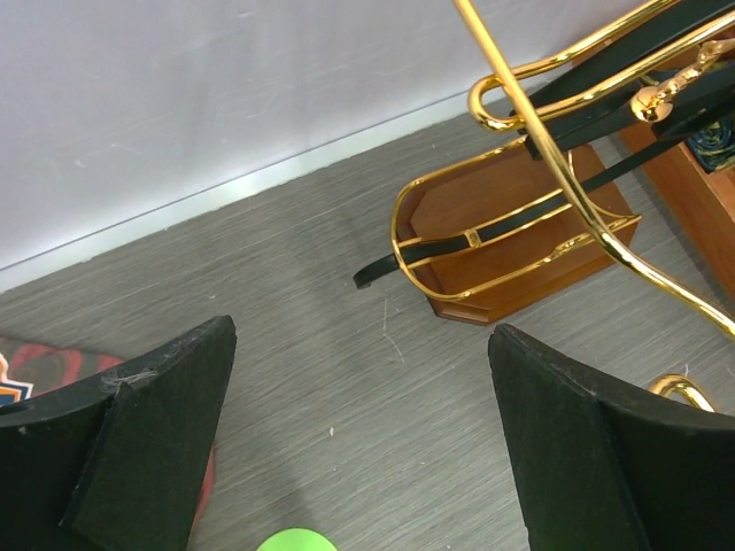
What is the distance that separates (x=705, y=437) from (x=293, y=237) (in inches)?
14.02

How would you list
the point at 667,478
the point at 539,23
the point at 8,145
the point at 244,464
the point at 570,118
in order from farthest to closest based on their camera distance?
the point at 539,23, the point at 244,464, the point at 8,145, the point at 570,118, the point at 667,478

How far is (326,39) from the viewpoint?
30.7 centimetres

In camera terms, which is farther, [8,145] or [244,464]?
[244,464]

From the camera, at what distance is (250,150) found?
0.387 metres

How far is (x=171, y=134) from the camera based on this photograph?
32.2 cm

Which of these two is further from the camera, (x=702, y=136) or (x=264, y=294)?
(x=702, y=136)

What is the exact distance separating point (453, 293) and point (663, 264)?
0.705 ft

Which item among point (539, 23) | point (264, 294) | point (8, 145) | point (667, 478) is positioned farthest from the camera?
point (539, 23)

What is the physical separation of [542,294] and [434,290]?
0.097 meters

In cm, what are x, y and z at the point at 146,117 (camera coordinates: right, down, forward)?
(-14.7, -10.6, 29.6)

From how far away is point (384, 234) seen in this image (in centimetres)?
40.0

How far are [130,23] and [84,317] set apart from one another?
0.229m

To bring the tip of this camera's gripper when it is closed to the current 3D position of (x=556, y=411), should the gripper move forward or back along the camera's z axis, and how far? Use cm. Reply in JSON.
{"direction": "back", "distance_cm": 5.2}

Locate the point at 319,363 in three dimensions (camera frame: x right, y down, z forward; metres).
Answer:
(-0.039, 0.070, 0.366)

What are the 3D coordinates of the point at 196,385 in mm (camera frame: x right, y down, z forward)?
(-44, 28, 117)

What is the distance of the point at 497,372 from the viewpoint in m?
0.139

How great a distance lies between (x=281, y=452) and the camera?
1.135ft

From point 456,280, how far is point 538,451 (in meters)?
0.276

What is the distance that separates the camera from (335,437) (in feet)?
1.157

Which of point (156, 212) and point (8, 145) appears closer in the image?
point (8, 145)

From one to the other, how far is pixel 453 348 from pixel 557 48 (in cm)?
33.8

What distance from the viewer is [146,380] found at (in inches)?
3.59

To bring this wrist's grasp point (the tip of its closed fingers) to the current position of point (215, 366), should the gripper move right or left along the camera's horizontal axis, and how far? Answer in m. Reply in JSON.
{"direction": "left", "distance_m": 0.042}

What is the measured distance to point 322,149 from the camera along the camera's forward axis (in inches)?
16.45

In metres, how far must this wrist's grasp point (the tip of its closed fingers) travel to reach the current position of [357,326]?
0.229

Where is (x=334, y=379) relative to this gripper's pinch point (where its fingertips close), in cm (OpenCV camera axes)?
(-2.5, 6.6, 21.5)
